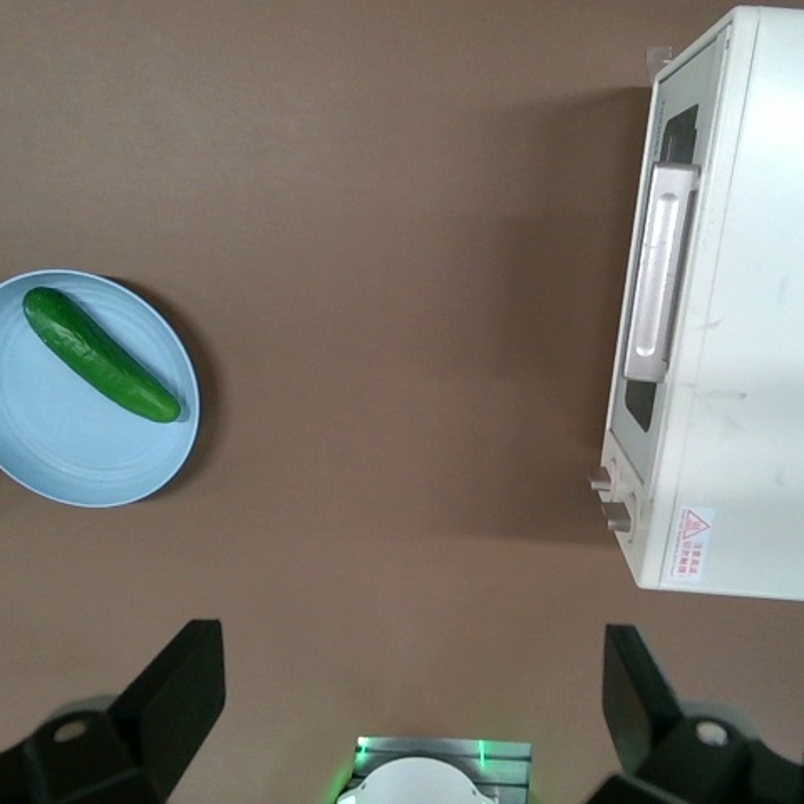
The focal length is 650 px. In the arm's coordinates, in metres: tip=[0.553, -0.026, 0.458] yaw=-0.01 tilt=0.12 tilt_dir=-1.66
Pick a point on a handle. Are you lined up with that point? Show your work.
Handle: at (672, 185)
Where the gripper would land: (462, 337)
Gap right in the picture ≈ 0.132 m
Gap up in the picture ≈ 0.117 m
Picture right, in the arm's axes = (cos(yaw), sin(yaw)) = (cos(-0.01), sin(-0.01)) = (1.000, -0.010)
Picture up, in the arm's axes = (-sin(yaw), cos(yaw)) = (0.010, 1.000)
Move = gap right × picture right + gap up × picture up = 0.132 × (1.000, -0.010) + 0.117 × (0.010, 1.000) = (0.133, 0.116) m
Target = tip + move = (0.553, -0.026) + (0.133, 0.116) = (0.686, 0.090) m
Length of the move = √(0.133² + 0.116²) = 0.176 m
Lined up (within 0.02 m)? 0.176 ≥ 0.02, so no
